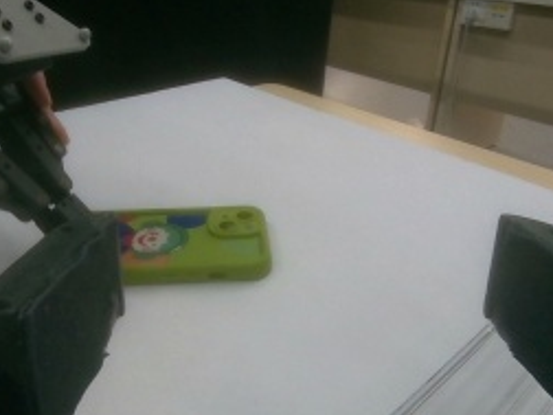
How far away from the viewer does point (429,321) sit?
27.3 centimetres
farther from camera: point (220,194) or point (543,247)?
point (220,194)
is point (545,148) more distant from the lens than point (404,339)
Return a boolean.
true
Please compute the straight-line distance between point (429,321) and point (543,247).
20.3 centimetres
